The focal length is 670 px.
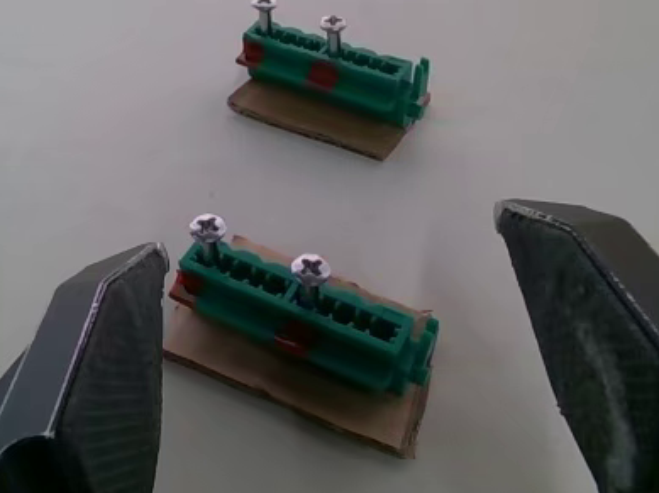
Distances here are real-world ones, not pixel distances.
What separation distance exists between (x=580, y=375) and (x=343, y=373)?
0.043 metres

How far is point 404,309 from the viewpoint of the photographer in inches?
5.16

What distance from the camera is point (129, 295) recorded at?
3.39 inches

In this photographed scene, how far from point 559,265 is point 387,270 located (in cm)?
5.8

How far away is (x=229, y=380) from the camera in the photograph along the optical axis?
0.401 ft

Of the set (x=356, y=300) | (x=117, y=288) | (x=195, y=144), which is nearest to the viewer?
(x=117, y=288)

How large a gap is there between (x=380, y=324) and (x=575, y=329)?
36 mm

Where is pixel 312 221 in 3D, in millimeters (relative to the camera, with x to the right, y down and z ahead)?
(-4, -5, 150)

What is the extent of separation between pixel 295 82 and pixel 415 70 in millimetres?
30

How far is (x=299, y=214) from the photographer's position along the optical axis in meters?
0.151

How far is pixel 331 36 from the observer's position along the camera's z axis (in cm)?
15.3

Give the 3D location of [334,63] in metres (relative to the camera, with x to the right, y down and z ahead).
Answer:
(0.001, -0.042, 0.153)

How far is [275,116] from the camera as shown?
6.48 inches

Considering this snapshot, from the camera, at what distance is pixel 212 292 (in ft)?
0.391

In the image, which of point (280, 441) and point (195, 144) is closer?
point (280, 441)

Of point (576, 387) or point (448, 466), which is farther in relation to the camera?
point (448, 466)

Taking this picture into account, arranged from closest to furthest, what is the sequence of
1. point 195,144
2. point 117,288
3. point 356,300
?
1. point 117,288
2. point 356,300
3. point 195,144

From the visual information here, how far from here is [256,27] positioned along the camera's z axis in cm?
16.2

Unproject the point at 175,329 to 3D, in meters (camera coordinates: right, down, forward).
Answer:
(-0.030, 0.016, 0.128)

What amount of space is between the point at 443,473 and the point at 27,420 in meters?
0.077

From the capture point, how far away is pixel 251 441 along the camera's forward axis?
12.0 centimetres

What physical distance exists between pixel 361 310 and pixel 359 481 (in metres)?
0.030
